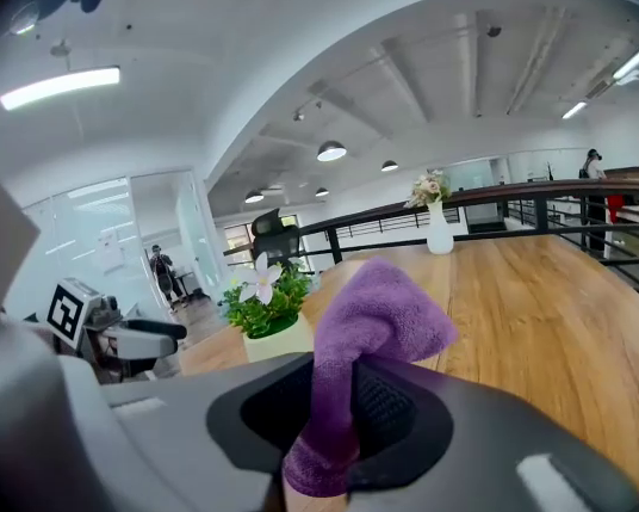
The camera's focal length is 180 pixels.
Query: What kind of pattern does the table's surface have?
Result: Wood grain
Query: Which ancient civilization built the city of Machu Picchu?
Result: Machu Picchu was built by the Inca.
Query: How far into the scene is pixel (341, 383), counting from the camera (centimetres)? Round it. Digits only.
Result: 8
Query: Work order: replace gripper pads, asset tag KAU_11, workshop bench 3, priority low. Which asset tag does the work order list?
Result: KAU_11
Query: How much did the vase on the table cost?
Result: Can't tell from the photo.
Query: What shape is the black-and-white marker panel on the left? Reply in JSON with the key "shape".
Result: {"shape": "square"}
